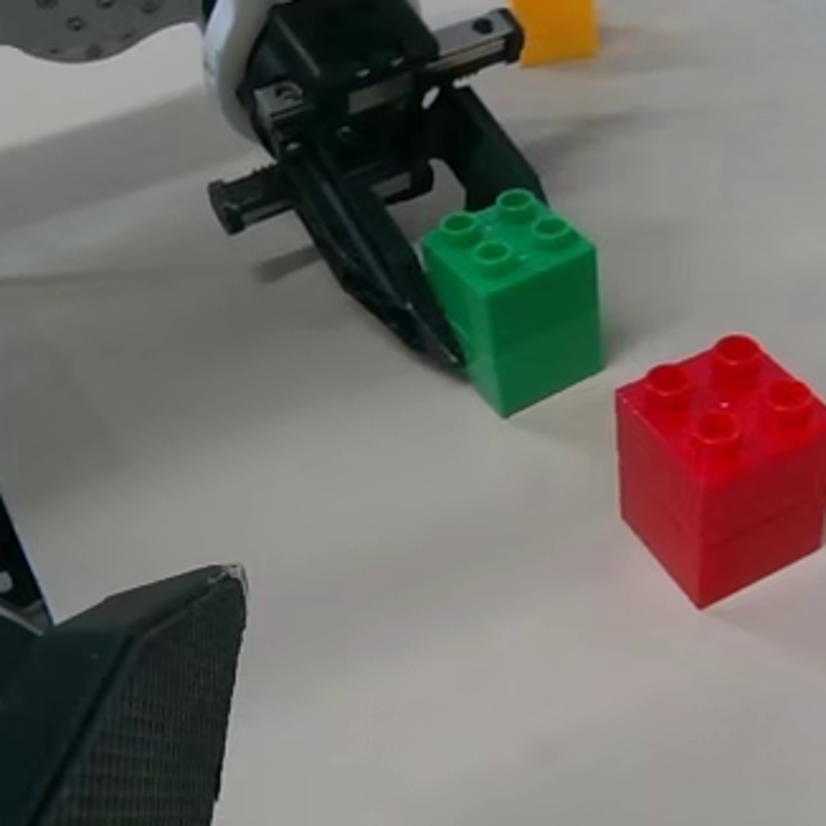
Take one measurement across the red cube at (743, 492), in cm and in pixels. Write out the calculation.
Physical span ≈ 4.7 cm
Edges: (679, 363), (782, 569)
Apparent span = sqrt((782 - 679)^2 + (569 - 363)^2) = 230 px
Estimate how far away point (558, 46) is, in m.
0.37
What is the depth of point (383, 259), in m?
0.26
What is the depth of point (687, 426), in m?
0.19
